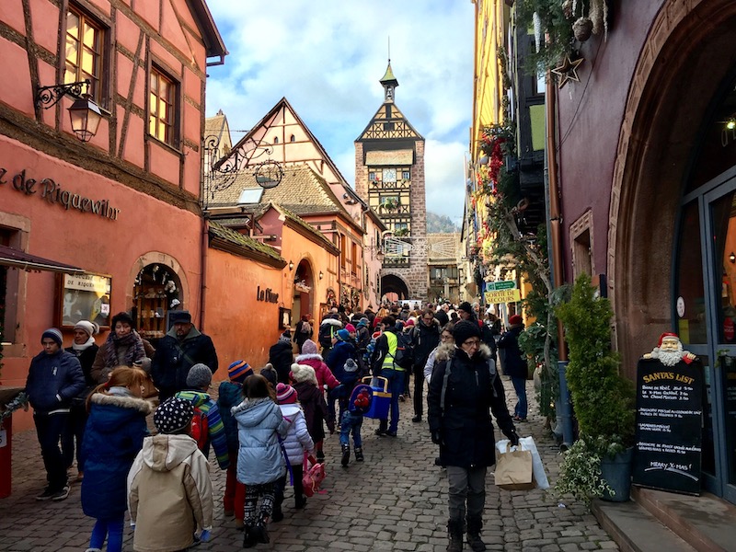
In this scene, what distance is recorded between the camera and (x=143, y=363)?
6129 mm

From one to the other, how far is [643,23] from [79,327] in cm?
582

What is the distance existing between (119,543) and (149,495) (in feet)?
1.99

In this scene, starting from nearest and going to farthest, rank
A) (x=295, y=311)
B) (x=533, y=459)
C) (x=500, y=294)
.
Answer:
(x=533, y=459) < (x=500, y=294) < (x=295, y=311)

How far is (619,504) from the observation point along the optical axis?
14.9ft

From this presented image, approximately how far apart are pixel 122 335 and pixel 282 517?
8.29 ft

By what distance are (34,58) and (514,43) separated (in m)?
6.93

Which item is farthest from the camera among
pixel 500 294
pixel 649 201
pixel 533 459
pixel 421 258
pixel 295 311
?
pixel 421 258

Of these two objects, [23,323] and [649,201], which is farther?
[23,323]

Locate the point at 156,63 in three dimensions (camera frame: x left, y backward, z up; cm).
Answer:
(388, -1098, 390)

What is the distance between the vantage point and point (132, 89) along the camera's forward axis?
10195 millimetres

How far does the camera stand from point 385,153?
53125 millimetres

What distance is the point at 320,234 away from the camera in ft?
75.4

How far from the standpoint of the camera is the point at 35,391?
5.33 m

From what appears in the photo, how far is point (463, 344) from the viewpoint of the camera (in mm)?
4254

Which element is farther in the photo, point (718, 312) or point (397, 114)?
point (397, 114)

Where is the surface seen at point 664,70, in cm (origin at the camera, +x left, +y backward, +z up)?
(-212, -427, 147)

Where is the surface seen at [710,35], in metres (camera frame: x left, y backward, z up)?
(-2.17, -3.78, 1.52)

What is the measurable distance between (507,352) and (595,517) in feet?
14.8

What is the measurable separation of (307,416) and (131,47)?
25.4ft

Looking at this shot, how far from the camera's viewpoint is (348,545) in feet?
14.0

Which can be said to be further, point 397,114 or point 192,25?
point 397,114

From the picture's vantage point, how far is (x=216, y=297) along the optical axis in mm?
13375
